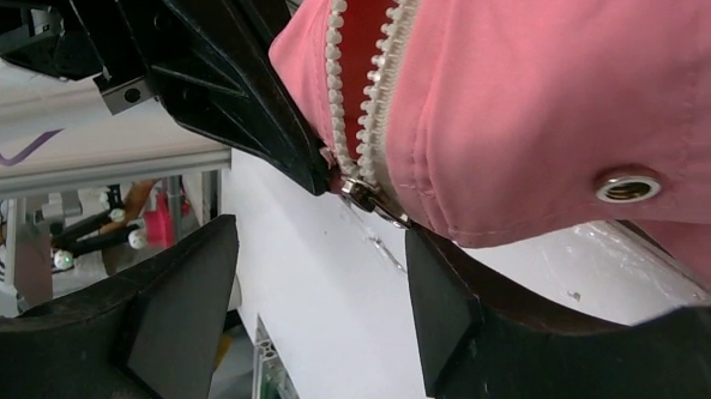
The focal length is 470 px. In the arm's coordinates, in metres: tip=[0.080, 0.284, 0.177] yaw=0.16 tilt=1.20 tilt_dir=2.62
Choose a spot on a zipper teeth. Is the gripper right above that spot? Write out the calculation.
Zipper teeth: pixel (381, 88)
Spot straight below the gripper: (632, 173)
Error right in the picture ≈ 0.031 m, ignoring height (the point only appears left of the landing spot because of the viewpoint)
Error up in the picture ≈ 0.047 m
Picture right, in the arm's axes = (cos(yaw), sin(yaw)) = (cos(0.16), sin(0.16)) = (0.987, 0.159)
Picture up, in the arm's axes = (-sin(yaw), cos(yaw)) = (-0.159, 0.987)
Move = error right × picture right + error up × picture up = 0.031 × (0.987, 0.159) + 0.047 × (-0.159, 0.987) = (0.023, 0.051) m
Goal = tip + move = (0.080, 0.284) + (0.023, 0.051) = (0.103, 0.335) m
Length of the move = √(0.023² + 0.051²) = 0.056 m
Lined up (within 0.02 m)? 0.056 ≥ 0.02, so no
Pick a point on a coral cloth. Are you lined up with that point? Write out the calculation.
Coral cloth: pixel (544, 30)
Spot straight below the gripper: (632, 173)
Error right in the picture ≈ 0.061 m, ignoring height (the point only appears left of the landing spot because of the viewpoint)
Error up in the picture ≈ 0.059 m
Picture right, in the arm's axes = (cos(yaw), sin(yaw)) = (cos(0.16), sin(0.16)) = (0.987, 0.159)
Picture up, in the arm's axes = (-sin(yaw), cos(yaw)) = (-0.159, 0.987)
Move = error right × picture right + error up × picture up = 0.061 × (0.987, 0.159) + 0.059 × (-0.159, 0.987) = (0.051, 0.068) m
Goal = tip + move = (0.080, 0.284) + (0.051, 0.068) = (0.131, 0.352) m
Length of the move = √(0.051² + 0.068²) = 0.085 m
Lined up (within 0.02 m)? 0.085 ≥ 0.02, so no
